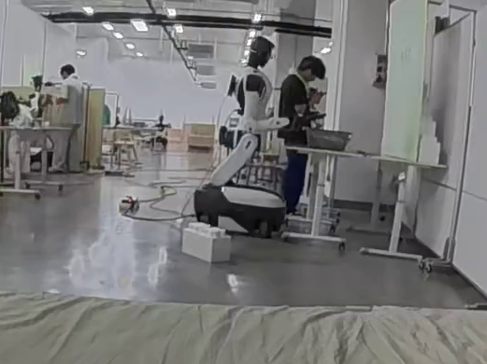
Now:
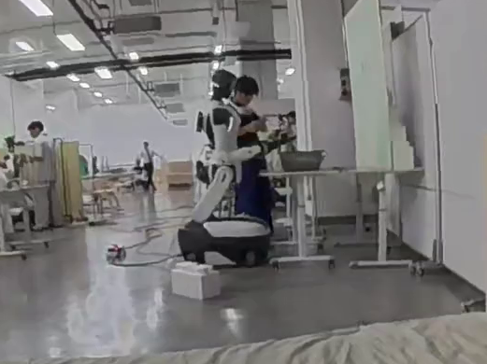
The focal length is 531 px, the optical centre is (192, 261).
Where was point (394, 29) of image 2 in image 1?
[439, 24]
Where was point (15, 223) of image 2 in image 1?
[32, 162]
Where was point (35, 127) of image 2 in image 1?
[66, 69]
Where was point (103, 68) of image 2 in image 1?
[139, 20]
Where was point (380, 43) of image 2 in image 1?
[423, 35]
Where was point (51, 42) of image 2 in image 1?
out of view
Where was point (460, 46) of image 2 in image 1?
out of view
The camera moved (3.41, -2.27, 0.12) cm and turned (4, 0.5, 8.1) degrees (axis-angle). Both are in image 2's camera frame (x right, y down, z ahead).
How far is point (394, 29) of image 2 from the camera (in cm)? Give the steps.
Match in image 1: (439, 24)
Lens distortion: too large to triangulate
Estimated depth ≈ 386.5 cm
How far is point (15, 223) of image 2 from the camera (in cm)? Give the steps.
Match in image 1: (32, 162)
Lens distortion: too large to triangulate
Estimated depth ≈ 652.1 cm
